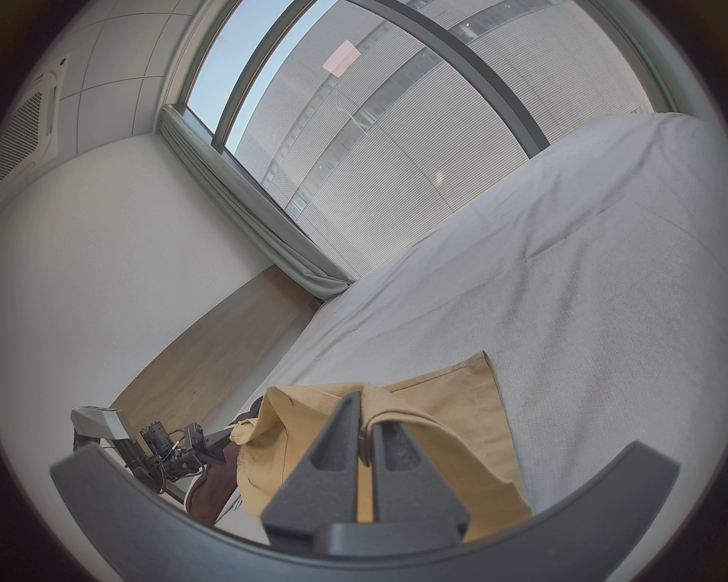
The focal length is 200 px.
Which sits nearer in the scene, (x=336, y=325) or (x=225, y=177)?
(x=336, y=325)

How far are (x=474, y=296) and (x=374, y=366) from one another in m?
0.216

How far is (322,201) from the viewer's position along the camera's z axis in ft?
3.940

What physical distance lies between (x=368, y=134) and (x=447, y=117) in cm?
41.9

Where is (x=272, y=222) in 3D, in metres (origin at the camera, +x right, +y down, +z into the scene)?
(-0.571, -0.443, 1.151)

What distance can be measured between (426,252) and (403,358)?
473mm

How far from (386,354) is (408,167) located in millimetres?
979

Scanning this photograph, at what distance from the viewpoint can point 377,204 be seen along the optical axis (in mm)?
1097

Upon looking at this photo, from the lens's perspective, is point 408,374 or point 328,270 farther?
point 328,270

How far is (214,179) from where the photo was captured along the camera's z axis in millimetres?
1082

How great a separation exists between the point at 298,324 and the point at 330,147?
1121 millimetres

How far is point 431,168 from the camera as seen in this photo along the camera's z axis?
0.880m

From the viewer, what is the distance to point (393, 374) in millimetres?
295

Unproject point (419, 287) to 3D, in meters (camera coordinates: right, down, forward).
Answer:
(0.146, -0.013, 0.493)

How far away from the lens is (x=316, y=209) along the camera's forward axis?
1242 mm

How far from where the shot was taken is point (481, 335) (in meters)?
0.226

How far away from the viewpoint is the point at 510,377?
0.154 metres

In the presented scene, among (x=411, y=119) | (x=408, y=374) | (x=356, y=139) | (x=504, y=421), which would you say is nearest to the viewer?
(x=504, y=421)

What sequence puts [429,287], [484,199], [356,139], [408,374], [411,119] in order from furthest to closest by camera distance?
[356,139], [411,119], [484,199], [429,287], [408,374]

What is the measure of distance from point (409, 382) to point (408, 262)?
0.554 metres

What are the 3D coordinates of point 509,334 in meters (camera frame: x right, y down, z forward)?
(0.171, 0.049, 0.192)

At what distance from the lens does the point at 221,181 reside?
108.6 centimetres

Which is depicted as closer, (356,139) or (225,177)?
(356,139)
